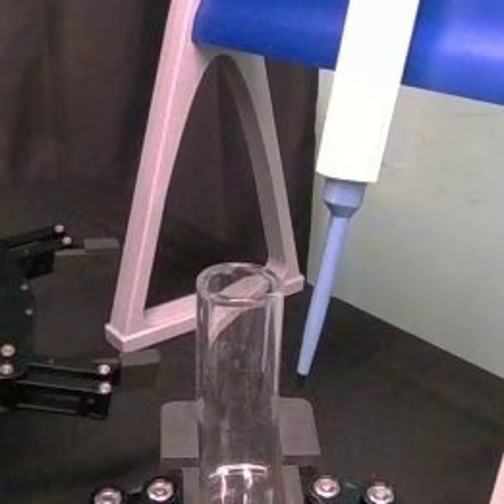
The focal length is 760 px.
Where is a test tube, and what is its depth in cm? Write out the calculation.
Position in the image: (238, 294)
Edge pixels: (200, 421), (277, 420)
Size in the image = sqrt((277 - 200)^2 + (421 - 420)^2) = 77 px
Physical size ≈ 1.5 cm
Distance = focal length * physical size / size in the image = 760 * 1.5 / 77 = 14.8 cm
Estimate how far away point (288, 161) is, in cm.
91.2
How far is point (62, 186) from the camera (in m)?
0.823
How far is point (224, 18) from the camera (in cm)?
45.6
